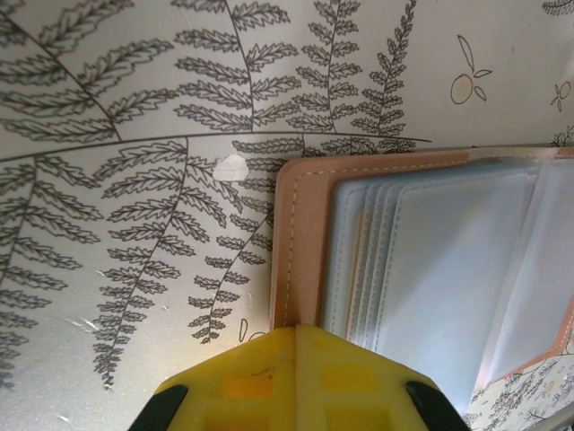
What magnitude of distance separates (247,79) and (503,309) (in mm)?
133

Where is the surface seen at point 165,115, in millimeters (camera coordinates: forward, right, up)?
(63, -23, 18)

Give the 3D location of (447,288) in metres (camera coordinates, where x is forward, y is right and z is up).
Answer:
(0.110, 0.050, -0.023)

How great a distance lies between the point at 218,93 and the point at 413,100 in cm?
5.1

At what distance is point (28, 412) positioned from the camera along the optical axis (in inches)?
2.76

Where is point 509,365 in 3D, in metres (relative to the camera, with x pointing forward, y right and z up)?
(0.170, 0.108, -0.074)

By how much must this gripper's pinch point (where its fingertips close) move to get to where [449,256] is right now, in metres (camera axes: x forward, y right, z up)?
(0.011, 0.046, 0.022)

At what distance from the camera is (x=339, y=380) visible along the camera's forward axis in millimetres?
72

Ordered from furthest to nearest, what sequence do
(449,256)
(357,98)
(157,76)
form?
(449,256) → (357,98) → (157,76)

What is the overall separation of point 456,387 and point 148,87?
15.4cm

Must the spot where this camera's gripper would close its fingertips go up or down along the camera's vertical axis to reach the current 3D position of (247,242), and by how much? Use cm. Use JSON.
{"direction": "up", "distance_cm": 2.8}

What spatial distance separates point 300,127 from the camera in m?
0.08

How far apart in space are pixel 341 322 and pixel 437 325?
0.04 meters

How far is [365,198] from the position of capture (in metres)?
0.08

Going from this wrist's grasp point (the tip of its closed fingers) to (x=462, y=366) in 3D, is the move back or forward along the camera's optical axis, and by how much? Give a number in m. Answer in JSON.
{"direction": "forward", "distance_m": 0.042}

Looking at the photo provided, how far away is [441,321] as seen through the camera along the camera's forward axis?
0.12 meters

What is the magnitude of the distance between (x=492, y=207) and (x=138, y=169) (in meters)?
0.10

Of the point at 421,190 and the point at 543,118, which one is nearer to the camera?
the point at 421,190

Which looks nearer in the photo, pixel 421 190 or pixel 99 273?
pixel 99 273

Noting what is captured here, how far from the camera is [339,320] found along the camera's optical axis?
0.09 m

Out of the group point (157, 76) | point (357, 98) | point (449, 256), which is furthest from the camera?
point (449, 256)

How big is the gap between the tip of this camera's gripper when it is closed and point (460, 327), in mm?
66

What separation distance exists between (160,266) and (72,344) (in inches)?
0.90

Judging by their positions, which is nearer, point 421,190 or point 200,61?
point 200,61

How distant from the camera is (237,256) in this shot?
8.0 cm

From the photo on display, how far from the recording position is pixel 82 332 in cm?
7.0

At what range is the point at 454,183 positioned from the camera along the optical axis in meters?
0.09
